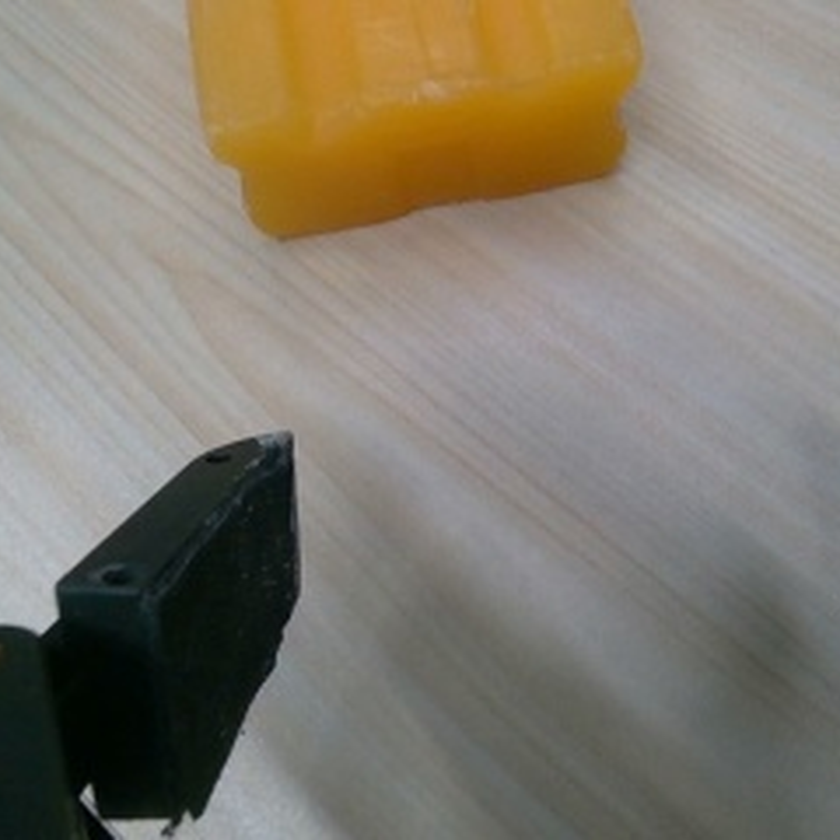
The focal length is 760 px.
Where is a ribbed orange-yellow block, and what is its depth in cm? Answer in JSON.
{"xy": [393, 106], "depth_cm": 11.9}
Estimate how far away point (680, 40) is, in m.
0.156
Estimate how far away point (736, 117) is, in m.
0.150
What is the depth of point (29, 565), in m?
0.127
